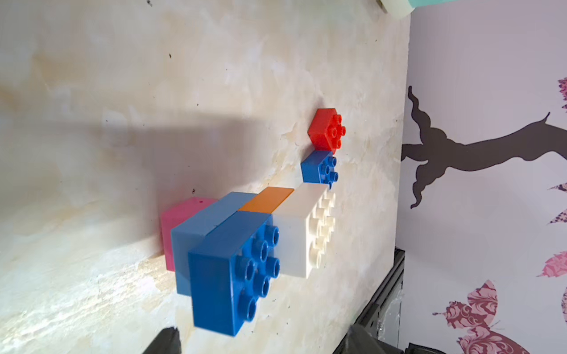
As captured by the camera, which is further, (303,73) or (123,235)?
(303,73)

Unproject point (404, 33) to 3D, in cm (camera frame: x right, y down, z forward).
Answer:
(21.3, -24.1, 55.6)

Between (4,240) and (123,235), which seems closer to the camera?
(4,240)

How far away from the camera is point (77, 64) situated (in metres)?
0.119

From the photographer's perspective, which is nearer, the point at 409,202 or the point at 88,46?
the point at 88,46

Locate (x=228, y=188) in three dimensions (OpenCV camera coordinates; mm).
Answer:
(-39, 7, 207)

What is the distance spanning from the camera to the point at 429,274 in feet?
2.346

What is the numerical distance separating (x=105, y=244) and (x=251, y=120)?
12.5 centimetres

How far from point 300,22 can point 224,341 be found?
9.95 inches

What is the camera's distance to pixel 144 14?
0.468ft

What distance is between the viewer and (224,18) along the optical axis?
18.8cm

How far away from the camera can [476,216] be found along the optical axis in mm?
650

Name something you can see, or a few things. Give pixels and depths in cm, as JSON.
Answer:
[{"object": "loose red brick", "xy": [326, 130], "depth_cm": 28.8}, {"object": "small blue brick", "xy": [318, 167], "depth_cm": 28.4}]

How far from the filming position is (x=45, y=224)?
0.378 feet

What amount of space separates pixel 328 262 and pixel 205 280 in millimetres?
281

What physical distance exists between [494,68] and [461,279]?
0.407m

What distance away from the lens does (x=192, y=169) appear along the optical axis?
17.7 centimetres

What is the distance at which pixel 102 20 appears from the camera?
0.415 ft
